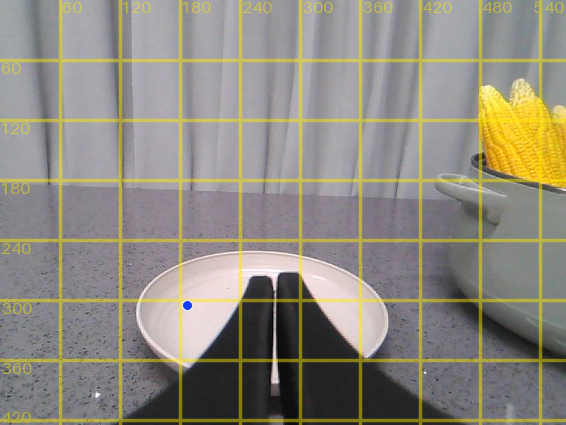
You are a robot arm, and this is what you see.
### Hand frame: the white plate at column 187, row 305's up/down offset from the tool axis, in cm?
down 15.5

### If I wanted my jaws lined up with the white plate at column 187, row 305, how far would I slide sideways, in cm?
left 7.1

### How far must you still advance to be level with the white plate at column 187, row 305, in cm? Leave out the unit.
21.4

